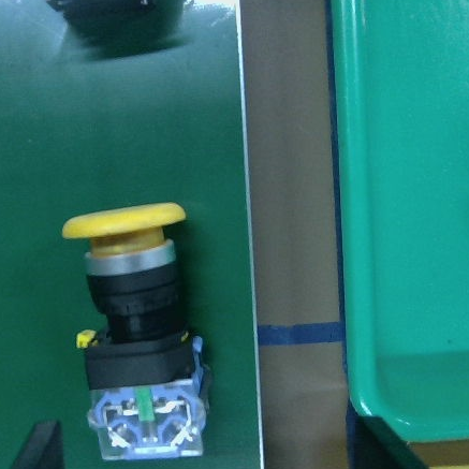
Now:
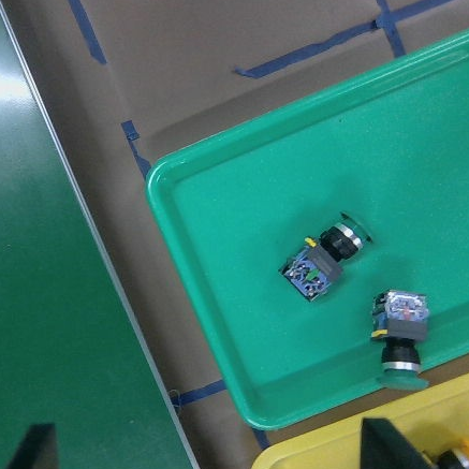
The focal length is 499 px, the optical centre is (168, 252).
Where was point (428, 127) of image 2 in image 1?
out of view
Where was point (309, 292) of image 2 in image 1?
out of view
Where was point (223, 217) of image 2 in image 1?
[440, 24]
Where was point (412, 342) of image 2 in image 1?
out of view
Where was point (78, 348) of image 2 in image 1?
[111, 132]
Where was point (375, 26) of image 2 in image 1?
out of view
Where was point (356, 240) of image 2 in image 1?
out of view
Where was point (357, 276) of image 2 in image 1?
out of view
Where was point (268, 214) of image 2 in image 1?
out of view
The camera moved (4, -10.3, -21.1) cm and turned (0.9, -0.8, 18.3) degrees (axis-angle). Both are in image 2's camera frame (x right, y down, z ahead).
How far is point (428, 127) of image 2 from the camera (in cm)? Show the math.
Match in image 1: out of view, so can't triangulate
Depth ~ 42.4 cm
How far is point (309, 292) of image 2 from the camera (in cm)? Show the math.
Match in image 1: out of view, so can't triangulate
Depth ~ 41.8 cm
